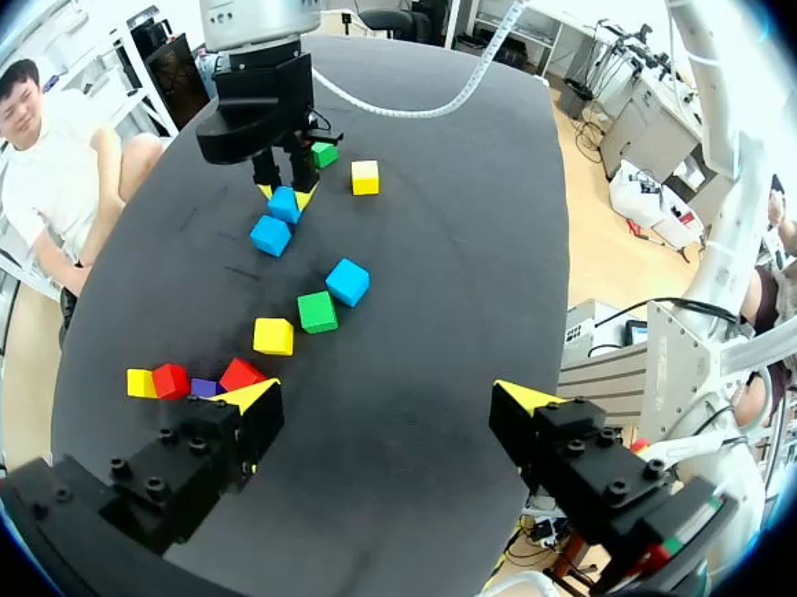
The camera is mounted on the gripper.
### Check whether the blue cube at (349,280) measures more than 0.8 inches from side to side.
Yes.

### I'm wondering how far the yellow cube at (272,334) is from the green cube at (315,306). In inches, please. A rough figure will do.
Roughly 2 inches.

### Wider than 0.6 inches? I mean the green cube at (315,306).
Yes.

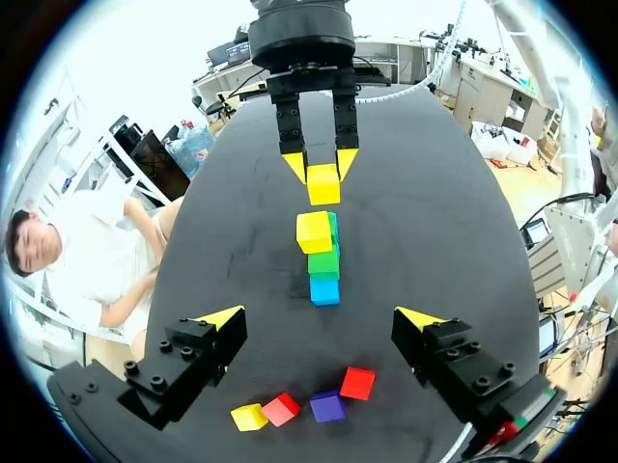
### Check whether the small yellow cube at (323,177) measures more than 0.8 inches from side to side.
Yes.

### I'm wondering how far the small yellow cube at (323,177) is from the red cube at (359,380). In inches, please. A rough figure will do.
Roughly 8 inches.

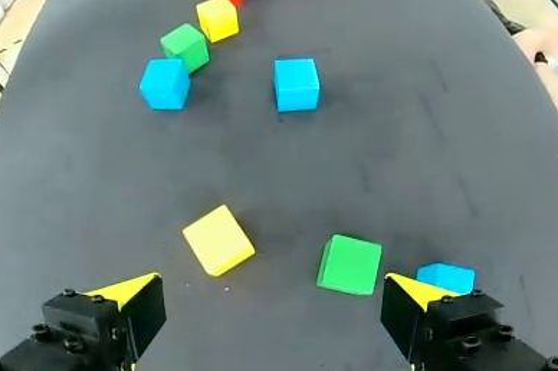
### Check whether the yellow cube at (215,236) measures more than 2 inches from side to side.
No.

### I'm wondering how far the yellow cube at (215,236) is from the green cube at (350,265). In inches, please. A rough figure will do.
Roughly 3 inches.

